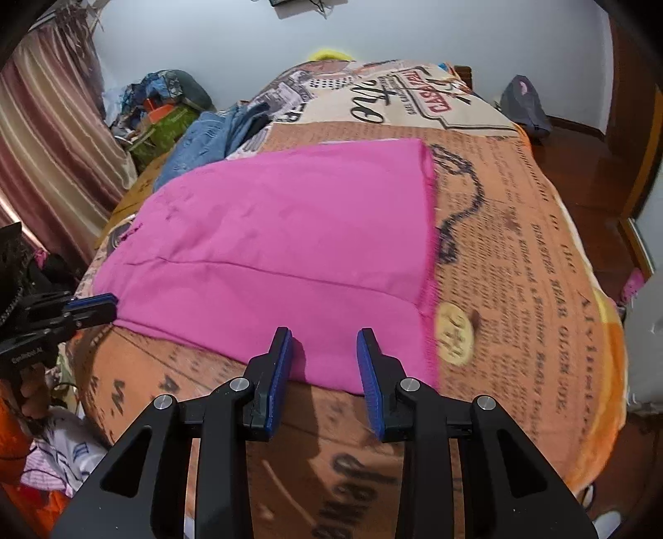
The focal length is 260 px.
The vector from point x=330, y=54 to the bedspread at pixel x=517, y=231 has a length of 1575 mm.
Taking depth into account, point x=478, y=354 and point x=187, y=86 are 1992 mm apart.
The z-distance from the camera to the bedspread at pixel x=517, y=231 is 187 mm.
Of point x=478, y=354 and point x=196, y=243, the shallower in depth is point x=478, y=354.
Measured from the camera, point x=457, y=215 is 201 mm away.
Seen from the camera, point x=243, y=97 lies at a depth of 1405 mm.
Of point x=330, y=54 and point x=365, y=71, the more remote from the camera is point x=330, y=54.
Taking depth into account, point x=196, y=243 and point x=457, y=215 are 222 mm apart.
